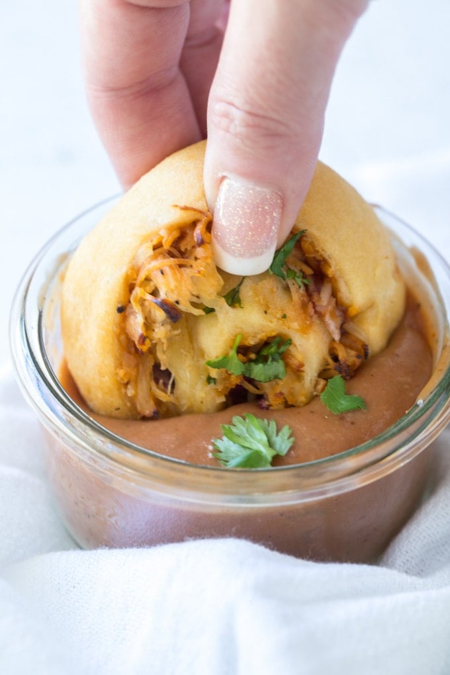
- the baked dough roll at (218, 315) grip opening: 6.2 cm
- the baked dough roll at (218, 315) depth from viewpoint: 21.3 cm
